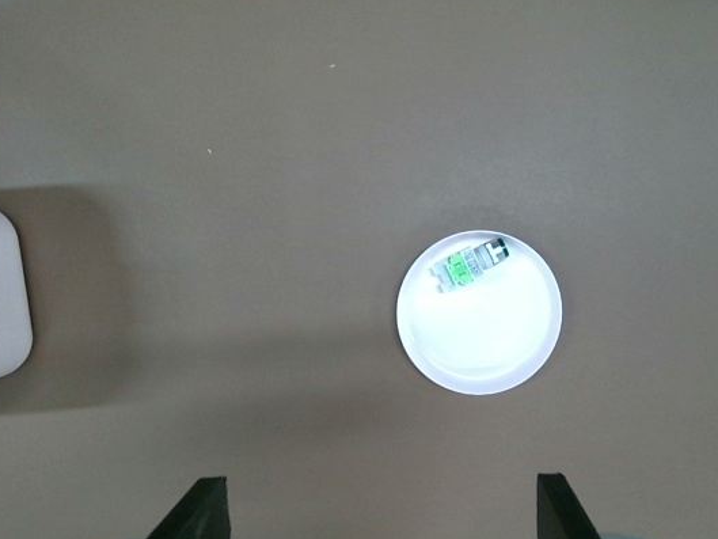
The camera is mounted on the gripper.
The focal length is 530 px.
what sideways move puts the gripper in line with the plate at pixel <478, 338> (centimetres)? No need to be exact. Answer in a sentence.
In the left-right direction, the plate at pixel <478, 338> is displaced from the claw by 9 centimetres right.
Would the gripper still be short of the plate at pixel <478, 338> after advancing 90 centimetres in the direction it points? Write 1 for yes and 0 for no.
0
